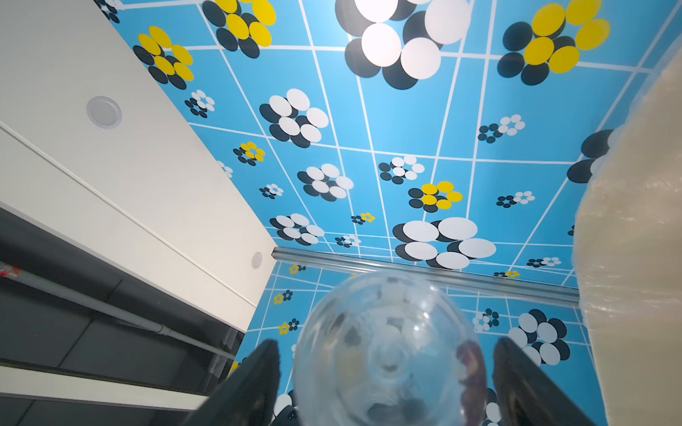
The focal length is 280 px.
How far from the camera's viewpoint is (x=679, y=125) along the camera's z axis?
141mm

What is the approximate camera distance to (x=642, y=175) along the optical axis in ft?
0.560

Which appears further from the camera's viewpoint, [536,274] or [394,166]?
[536,274]

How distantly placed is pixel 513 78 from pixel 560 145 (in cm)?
13.9

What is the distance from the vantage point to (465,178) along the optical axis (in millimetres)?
500

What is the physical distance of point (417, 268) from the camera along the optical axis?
806 mm

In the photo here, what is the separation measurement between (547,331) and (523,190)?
1.362 feet

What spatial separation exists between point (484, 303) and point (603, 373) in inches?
23.75

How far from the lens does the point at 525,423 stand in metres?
0.075

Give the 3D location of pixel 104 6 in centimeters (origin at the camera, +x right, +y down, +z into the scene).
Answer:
(-36.8, -30.5, 47.8)

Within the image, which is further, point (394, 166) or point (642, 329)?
point (394, 166)

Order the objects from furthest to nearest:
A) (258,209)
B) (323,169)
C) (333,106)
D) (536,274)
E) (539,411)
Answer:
(258,209) > (536,274) > (323,169) > (333,106) > (539,411)

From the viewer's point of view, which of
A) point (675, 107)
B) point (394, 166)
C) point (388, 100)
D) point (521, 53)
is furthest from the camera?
point (394, 166)

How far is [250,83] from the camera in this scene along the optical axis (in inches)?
19.62

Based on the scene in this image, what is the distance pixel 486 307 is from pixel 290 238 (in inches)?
23.86

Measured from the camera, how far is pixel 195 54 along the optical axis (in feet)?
1.613

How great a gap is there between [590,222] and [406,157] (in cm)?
32.4

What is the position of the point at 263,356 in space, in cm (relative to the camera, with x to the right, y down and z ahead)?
(-2.3, 4.2, 9.5)

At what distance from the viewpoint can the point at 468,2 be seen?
0.295 meters

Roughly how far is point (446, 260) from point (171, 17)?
73.3cm

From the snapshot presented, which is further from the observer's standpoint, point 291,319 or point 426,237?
point 291,319

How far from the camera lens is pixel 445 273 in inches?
30.58

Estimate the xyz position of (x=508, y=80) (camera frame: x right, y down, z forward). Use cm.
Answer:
(22.8, -16.8, 34.5)
